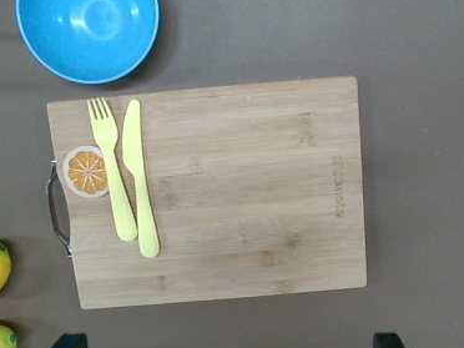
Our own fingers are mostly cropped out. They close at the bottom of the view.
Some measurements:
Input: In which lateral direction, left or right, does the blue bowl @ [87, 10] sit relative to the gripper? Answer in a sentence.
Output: Compared with the jaws, the blue bowl @ [87, 10] is off to the left.
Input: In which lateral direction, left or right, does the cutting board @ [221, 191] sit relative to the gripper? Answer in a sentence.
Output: Compared with the jaws, the cutting board @ [221, 191] is off to the left.
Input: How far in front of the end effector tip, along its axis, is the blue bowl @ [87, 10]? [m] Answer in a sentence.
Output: Moving straight along its axis, the tool tip reaches the level of the blue bowl @ [87, 10] after 0.345 m.
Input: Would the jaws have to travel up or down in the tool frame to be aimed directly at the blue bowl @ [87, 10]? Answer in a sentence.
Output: To aim directly at the blue bowl @ [87, 10], the end effector must shift, in its own frame, up.
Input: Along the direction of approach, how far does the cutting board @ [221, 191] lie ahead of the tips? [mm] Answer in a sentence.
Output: The cutting board @ [221, 191] lies ahead of the gripper tips, along the gripper axis, by 365 mm.
